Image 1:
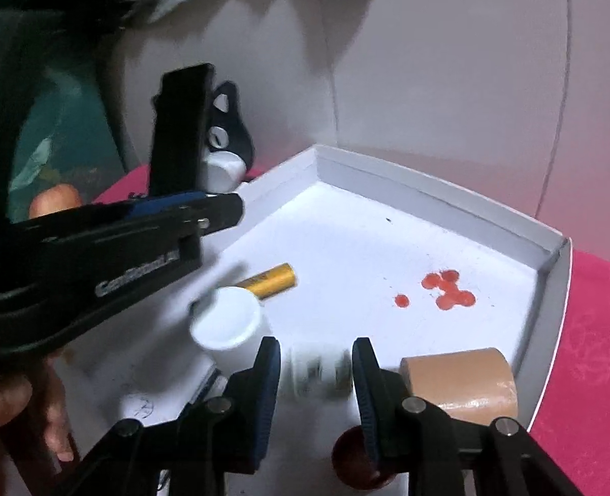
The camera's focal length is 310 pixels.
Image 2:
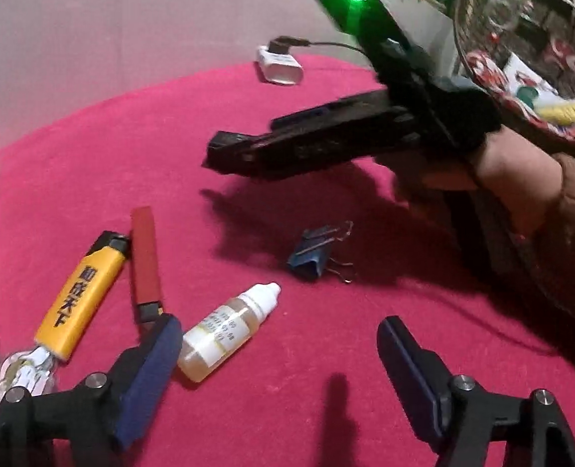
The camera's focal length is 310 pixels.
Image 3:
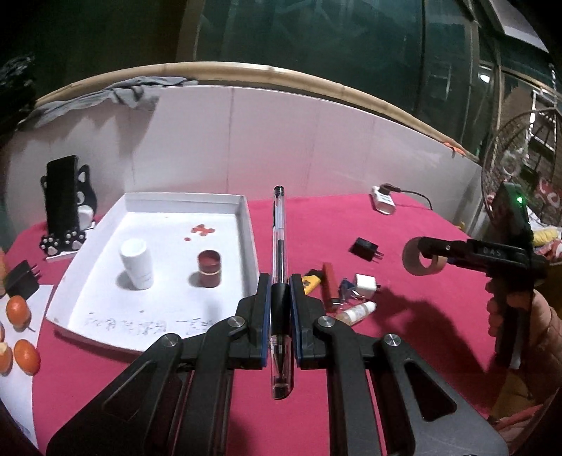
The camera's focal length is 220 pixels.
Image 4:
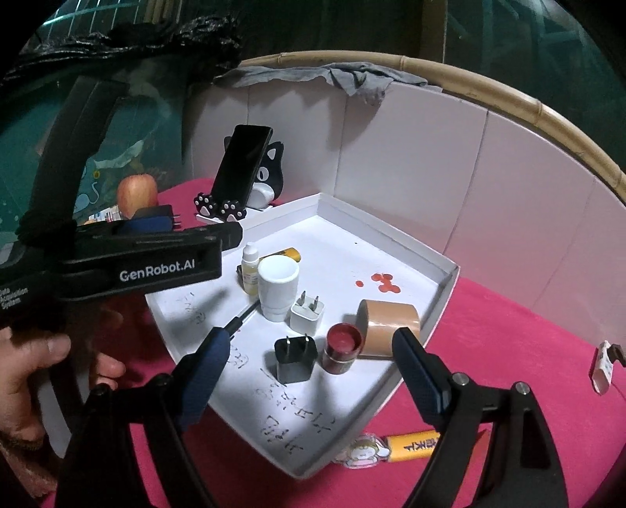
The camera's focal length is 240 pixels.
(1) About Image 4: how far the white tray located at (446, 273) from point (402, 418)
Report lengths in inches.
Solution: 8.0in
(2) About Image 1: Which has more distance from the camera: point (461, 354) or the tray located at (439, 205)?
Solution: I'd go with the tray located at (439, 205).
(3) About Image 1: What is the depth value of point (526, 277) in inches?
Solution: That's 7.7in.
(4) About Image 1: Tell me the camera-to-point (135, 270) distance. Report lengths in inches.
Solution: That's 3.1in.
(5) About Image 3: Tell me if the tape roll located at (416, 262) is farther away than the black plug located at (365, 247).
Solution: No.
